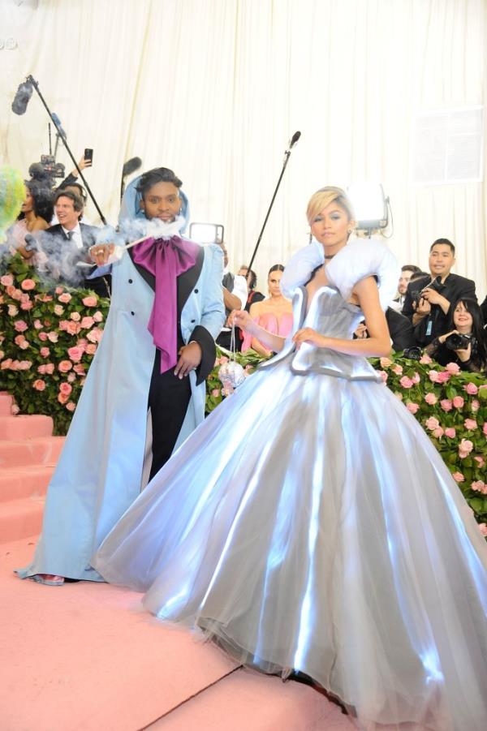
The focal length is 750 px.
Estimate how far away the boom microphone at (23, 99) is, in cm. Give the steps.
Edge pixels: (29, 79), (15, 114)
Actual size across the line of sight: about 32.6 cm
Apparent size = sqrt((29 - 15)^2 + (114 - 79)^2) = 38 px
Depth = focal length * actual size / apparent size = 750 * 32.6 / 38 = 643.4 cm
